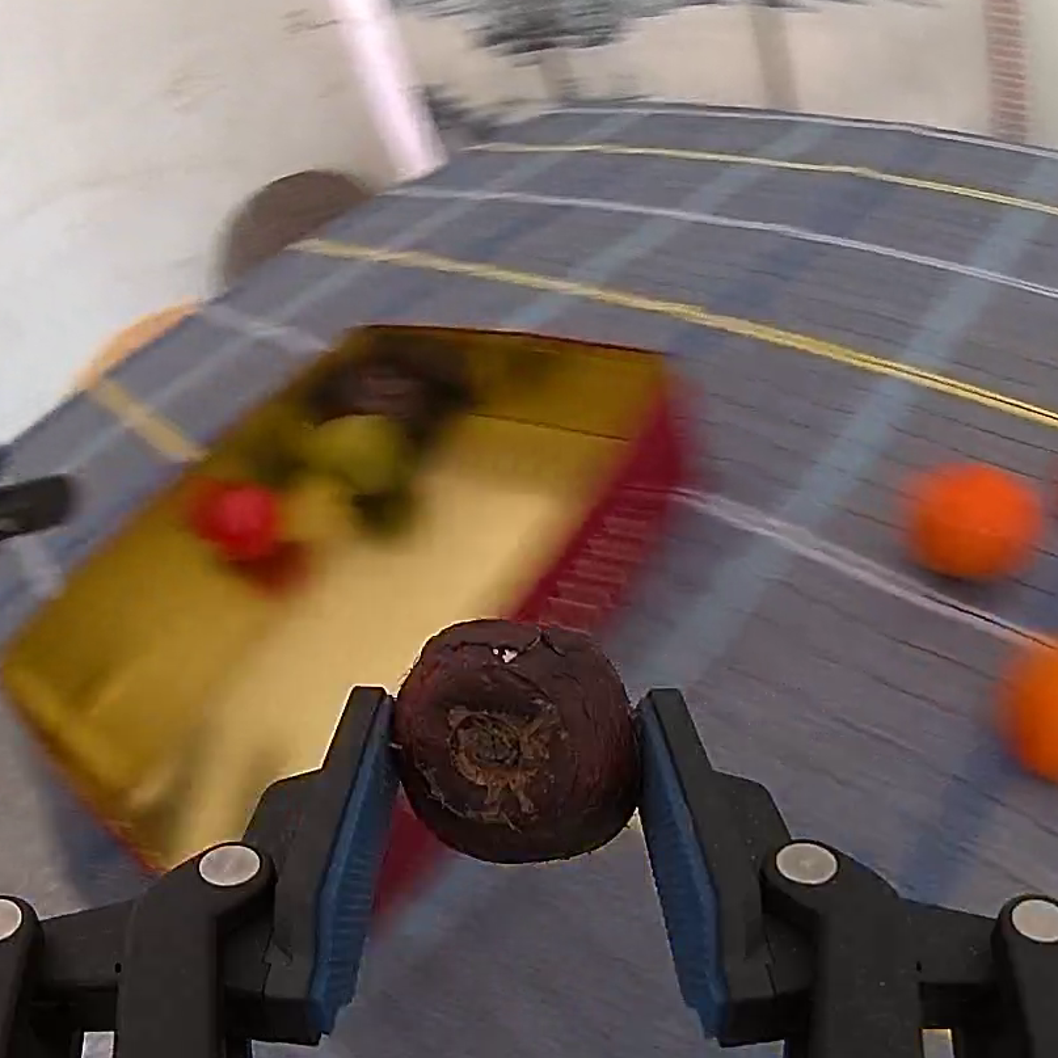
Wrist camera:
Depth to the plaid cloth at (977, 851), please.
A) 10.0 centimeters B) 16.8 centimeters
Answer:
B)
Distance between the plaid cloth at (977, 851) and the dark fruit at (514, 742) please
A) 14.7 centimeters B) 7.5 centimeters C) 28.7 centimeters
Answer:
A)
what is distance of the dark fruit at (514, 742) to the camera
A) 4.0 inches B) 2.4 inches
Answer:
A)
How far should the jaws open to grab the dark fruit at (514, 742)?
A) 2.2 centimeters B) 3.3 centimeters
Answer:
B)
